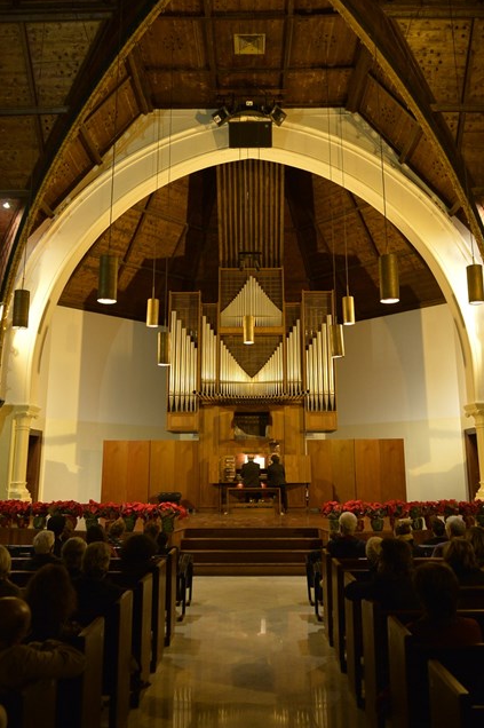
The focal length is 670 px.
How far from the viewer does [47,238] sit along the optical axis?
38.6 feet

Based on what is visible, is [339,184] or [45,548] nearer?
[45,548]

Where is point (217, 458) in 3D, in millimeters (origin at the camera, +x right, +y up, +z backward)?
(-495, -1943, -13981)

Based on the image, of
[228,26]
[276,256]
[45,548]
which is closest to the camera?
[45,548]

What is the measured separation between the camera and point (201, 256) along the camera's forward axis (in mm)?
15865

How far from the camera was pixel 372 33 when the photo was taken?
322 inches

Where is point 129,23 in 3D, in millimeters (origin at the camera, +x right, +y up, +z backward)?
(-1371, 4160, -8038)

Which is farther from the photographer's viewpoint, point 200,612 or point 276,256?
point 276,256

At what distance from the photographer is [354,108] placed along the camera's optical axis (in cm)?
1226

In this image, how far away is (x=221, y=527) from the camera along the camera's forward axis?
10.2 metres

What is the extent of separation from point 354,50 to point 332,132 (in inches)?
69.4

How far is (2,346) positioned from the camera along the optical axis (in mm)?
10628

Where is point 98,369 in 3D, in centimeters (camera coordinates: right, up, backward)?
(-318, -11, -1500)

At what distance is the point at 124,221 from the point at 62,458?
515 cm

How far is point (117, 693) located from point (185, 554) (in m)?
3.92

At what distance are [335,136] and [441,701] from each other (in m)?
11.5

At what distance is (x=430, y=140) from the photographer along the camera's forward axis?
900 centimetres

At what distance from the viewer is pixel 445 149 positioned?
29.4ft

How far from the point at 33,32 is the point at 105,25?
0.91 m

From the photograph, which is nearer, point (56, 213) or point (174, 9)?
point (174, 9)

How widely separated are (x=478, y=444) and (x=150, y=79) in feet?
27.8

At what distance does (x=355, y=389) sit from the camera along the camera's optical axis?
1564 cm

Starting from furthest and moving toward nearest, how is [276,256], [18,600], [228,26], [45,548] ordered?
[276,256] > [228,26] > [45,548] > [18,600]
